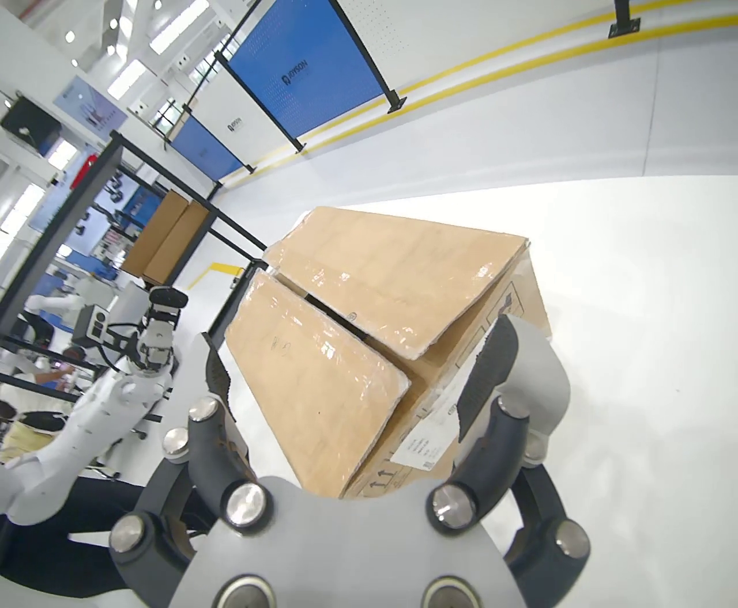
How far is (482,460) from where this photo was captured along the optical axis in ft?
0.228

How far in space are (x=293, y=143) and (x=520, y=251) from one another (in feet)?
11.054

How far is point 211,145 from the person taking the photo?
353.3 centimetres

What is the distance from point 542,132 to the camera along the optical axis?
48.56 inches

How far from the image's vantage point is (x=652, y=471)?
0.697 feet

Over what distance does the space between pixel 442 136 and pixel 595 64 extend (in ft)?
2.678

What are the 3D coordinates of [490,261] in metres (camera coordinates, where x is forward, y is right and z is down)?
(0.196, 0.090, -0.033)

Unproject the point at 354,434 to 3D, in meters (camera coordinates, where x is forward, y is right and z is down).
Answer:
(0.194, -0.006, 0.087)

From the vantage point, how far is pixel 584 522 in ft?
0.741

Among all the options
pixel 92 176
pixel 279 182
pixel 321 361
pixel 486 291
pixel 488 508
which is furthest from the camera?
pixel 279 182

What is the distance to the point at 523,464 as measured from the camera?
0.080 meters

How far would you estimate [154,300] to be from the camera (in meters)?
0.459

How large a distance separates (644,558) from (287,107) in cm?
341.1

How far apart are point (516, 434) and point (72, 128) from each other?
16.207 ft

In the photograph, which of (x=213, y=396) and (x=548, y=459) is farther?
(x=548, y=459)

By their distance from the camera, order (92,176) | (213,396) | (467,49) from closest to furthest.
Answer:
(213,396), (92,176), (467,49)

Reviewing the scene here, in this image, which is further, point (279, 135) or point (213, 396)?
point (279, 135)

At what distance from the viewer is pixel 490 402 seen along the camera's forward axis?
8.1 centimetres

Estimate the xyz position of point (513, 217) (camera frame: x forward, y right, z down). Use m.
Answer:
(0.400, 0.220, -0.132)

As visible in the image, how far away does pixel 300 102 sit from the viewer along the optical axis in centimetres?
253.5

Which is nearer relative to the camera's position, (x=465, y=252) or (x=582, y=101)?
(x=465, y=252)

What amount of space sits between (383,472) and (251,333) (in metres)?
0.229

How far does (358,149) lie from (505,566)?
263.0cm
